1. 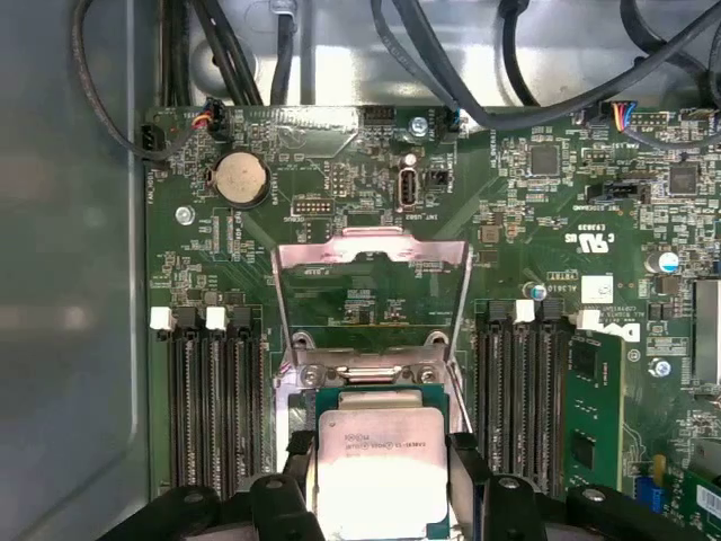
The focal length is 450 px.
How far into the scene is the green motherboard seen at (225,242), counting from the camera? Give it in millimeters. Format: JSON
{"estimate_mm": 181}
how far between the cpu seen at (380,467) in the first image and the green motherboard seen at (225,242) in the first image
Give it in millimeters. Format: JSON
{"estimate_mm": 103}
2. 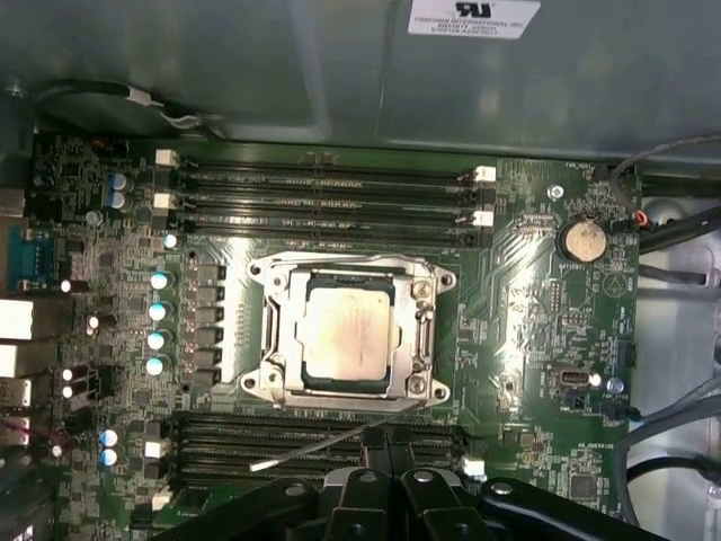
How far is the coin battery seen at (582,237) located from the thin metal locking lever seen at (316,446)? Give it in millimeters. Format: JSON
{"estimate_mm": 165}
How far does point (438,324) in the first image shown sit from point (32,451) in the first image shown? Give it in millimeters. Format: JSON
{"estimate_mm": 139}
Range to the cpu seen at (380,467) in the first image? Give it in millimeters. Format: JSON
{"estimate_mm": 149}
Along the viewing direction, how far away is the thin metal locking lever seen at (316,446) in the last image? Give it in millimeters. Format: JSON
{"estimate_mm": 217}
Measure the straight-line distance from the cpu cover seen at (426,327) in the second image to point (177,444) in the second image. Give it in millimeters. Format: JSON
{"estimate_mm": 131}
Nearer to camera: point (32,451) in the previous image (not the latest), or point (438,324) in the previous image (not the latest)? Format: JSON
{"estimate": "point (32,451) in the previous image (not the latest)"}
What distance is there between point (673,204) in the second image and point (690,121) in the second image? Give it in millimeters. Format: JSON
{"estimate_mm": 82}
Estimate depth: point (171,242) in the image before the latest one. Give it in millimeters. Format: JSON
{"estimate_mm": 181}
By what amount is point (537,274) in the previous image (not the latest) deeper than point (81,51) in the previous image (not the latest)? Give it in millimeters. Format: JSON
{"estimate_mm": 46}
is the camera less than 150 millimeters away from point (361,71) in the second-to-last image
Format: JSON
{"estimate": false}
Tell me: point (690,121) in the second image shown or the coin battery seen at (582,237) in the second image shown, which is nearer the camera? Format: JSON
{"estimate": "point (690,121) in the second image shown"}
